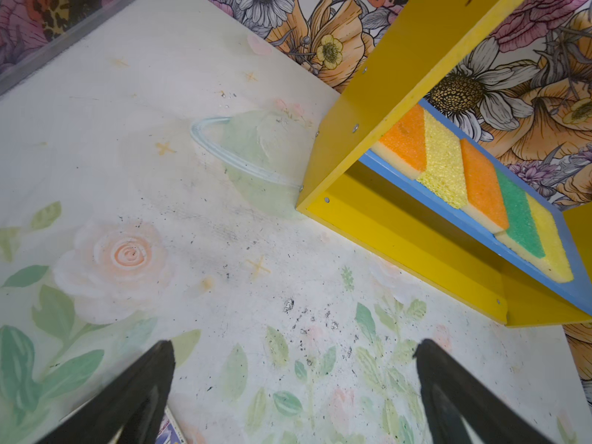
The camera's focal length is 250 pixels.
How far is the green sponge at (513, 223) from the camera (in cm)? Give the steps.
True size ~ 12.4 cm
Edge pixels: (497, 170), (524, 259)
Size in the image = sqrt((524 - 497)**2 + (259 - 170)**2) = 93 px
Distance from the camera = focal length * true size / size in the image = 250 * 12.4 / 93 = 33.3 cm
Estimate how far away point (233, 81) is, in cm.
42.5
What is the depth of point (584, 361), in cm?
62.1
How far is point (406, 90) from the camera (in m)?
0.213
